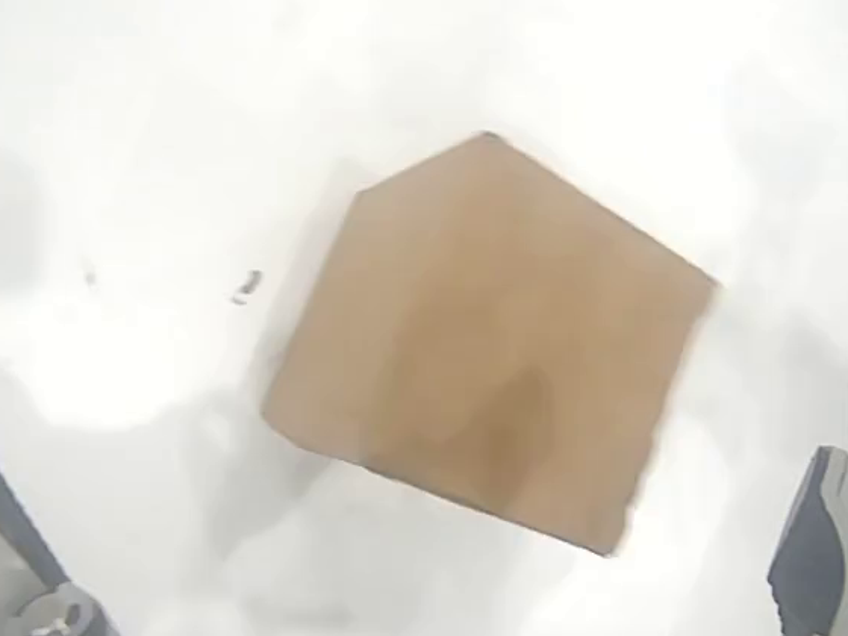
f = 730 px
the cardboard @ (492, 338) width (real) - 10.6 cm
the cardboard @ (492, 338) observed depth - 16.9 cm
